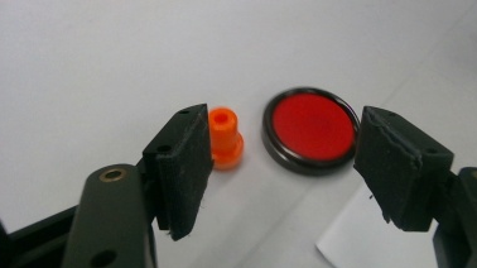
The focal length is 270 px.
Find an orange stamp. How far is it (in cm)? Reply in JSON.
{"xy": [225, 137], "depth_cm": 15.1}
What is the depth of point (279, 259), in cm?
14.2
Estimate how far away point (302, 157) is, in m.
0.165
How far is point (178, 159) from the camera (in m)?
0.076
